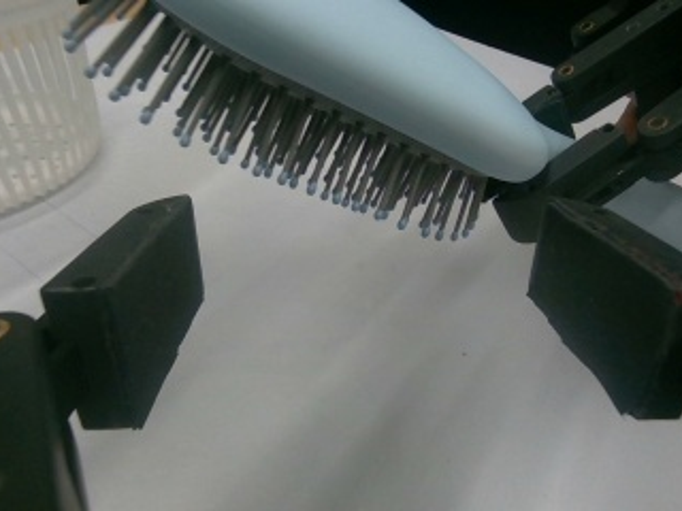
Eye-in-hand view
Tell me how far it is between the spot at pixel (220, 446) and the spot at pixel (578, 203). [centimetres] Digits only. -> 13.4
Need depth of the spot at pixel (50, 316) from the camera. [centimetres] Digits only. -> 7.0
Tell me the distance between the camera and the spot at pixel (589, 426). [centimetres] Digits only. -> 18.3
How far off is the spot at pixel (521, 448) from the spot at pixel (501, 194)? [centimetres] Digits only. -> 10.0
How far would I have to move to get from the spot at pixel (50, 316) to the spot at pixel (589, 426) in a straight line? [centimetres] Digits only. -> 19.2
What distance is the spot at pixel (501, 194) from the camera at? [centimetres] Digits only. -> 13.7
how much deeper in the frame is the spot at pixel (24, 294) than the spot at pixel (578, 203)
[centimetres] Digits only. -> 9.3
